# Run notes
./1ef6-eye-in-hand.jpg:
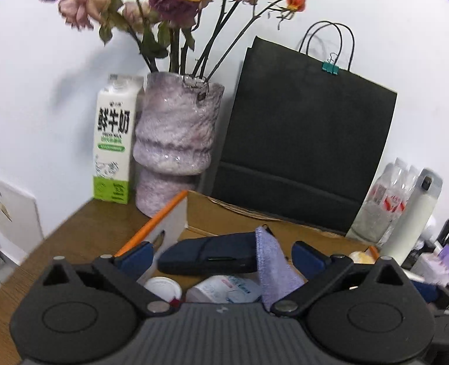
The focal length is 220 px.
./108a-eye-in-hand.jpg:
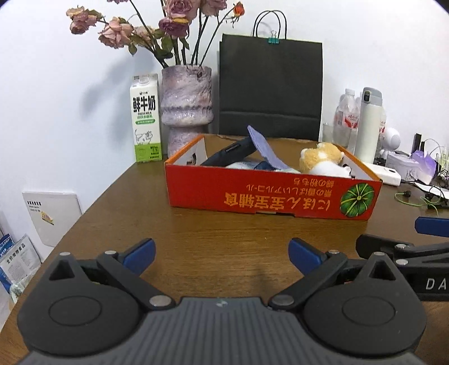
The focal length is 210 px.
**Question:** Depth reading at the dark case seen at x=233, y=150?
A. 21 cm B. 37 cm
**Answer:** B

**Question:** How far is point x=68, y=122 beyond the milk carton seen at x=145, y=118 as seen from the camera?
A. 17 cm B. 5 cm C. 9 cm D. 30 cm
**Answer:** C

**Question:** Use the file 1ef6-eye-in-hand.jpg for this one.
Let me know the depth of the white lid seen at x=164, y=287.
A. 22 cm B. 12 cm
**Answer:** A

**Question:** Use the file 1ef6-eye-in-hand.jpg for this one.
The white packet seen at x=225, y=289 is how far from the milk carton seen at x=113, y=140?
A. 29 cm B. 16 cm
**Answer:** A

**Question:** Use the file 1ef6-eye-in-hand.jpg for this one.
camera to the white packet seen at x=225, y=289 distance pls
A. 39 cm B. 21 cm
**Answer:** B

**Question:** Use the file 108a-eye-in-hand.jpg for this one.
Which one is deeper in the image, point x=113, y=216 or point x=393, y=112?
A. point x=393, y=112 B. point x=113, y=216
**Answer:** A

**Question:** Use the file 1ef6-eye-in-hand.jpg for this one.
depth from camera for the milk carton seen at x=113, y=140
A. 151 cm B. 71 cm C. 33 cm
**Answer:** C

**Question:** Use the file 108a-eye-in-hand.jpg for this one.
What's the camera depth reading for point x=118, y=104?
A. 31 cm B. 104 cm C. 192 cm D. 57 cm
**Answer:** D

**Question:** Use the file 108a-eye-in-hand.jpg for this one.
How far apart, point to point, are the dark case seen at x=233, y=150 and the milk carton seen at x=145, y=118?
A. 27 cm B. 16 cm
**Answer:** A

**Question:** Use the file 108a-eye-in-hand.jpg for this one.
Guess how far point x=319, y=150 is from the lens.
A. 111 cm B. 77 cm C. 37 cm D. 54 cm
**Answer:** C

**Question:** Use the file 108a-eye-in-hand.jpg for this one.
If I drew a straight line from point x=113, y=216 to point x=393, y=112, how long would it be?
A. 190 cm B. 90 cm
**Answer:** B

